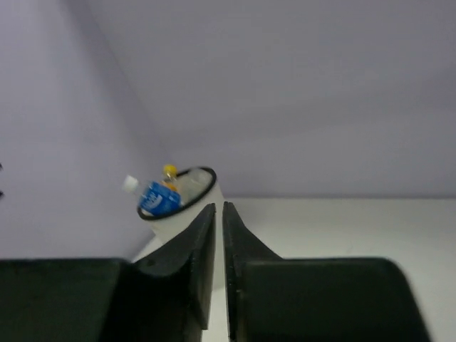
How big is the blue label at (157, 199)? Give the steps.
Actual size ≈ 7.3 cm
Endpoints: (143, 192), (176, 209)
Size in pixels = √((176 - 143)² + (209 - 192)²) = 37 px
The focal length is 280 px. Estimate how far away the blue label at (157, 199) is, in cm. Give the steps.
Depth = focal length · actual size / size in pixels = 280 · 7.3 / 37 = 55.2 cm
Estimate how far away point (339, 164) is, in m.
0.72
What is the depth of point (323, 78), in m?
0.63
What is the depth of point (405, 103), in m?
0.56
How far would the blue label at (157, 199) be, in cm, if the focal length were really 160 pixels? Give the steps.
Depth = focal length · actual size / size in pixels = 160 · 7.3 / 37 = 31.6 cm
